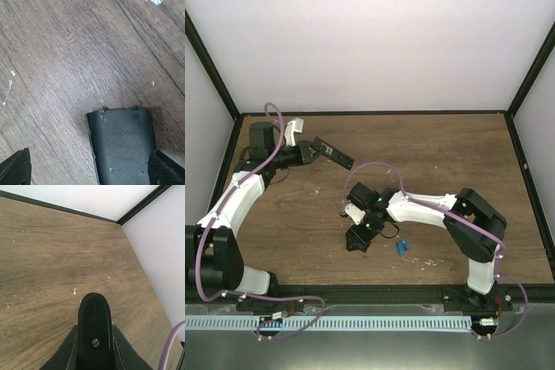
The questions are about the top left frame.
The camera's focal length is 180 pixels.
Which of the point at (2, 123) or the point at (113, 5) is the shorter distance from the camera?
In the comparison between the point at (2, 123) and the point at (113, 5), the closer to the camera is the point at (113, 5).
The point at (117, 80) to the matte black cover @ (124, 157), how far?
A string stretched from the point at (117, 80) to the matte black cover @ (124, 157) would measure 1.9 inches.
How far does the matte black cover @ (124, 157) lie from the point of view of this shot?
Judging by eye, the matte black cover @ (124, 157) is 4.5 inches from the camera.
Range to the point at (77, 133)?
Judging by eye, the point at (77, 133) is 4.9 inches from the camera.
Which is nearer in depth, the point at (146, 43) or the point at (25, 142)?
The nearer to the camera, of the point at (146, 43) and the point at (25, 142), is the point at (146, 43).
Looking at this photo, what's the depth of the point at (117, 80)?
From where the picture was taken, the point at (117, 80) is about 4.2 inches away.
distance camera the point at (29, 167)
The point at (29, 167) is at a depth of 3.6 inches.
